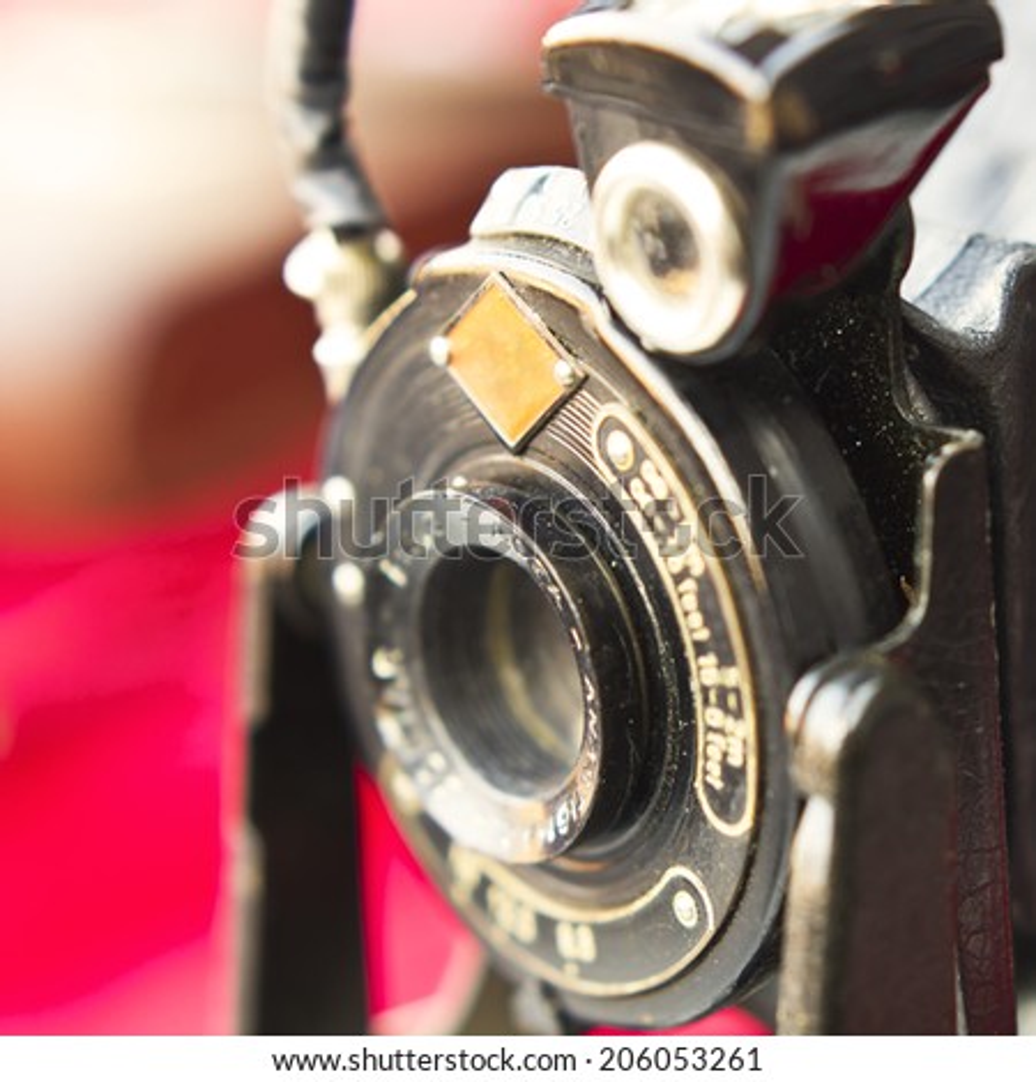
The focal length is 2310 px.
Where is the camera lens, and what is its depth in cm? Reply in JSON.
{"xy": [503, 673], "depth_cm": 15.5}
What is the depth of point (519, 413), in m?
0.139
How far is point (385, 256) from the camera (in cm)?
15.5
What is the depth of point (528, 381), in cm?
13.8
